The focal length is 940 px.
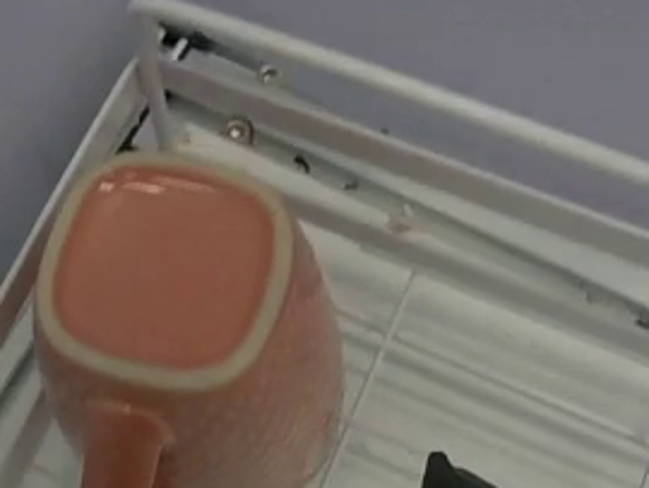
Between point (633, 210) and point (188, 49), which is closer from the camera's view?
point (633, 210)

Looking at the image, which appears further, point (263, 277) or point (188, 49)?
point (188, 49)

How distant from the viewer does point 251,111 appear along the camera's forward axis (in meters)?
0.364

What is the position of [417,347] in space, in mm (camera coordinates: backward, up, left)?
(-335, -37, -32)

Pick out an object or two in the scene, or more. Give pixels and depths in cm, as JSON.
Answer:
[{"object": "orange mug", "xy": [183, 342], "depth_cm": 17.9}, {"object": "dish rack", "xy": [551, 191], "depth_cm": 35.4}]

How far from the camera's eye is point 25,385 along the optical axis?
325mm

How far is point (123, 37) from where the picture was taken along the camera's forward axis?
384mm

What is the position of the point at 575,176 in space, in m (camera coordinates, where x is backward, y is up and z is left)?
(-0.346, 0.022, -0.086)

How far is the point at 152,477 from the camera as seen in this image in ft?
0.616

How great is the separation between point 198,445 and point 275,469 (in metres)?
0.037

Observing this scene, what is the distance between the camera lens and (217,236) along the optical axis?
188mm

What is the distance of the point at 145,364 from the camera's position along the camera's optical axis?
178mm

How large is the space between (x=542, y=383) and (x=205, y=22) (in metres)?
0.182

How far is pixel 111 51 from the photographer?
0.378m

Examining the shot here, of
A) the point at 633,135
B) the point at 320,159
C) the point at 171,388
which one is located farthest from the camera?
the point at 320,159

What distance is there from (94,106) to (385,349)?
0.153 meters

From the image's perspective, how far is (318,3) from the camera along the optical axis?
13.58 inches

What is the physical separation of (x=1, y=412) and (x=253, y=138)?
14.1cm
